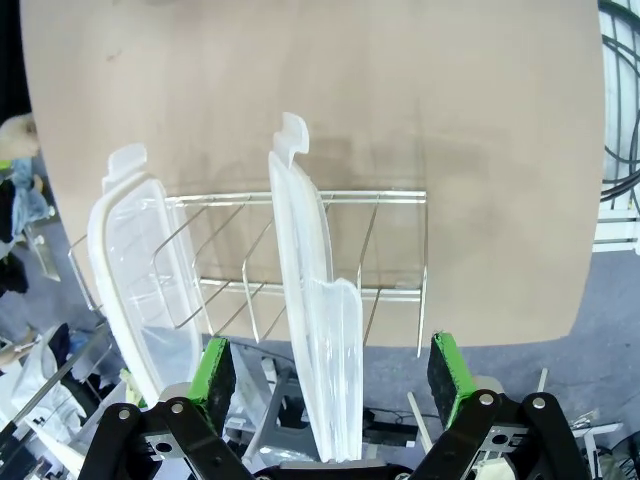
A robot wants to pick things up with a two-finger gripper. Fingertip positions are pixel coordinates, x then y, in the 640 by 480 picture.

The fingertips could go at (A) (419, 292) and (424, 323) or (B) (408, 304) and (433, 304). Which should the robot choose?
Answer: B

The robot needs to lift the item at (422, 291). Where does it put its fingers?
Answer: [[402, 307], [441, 309]]

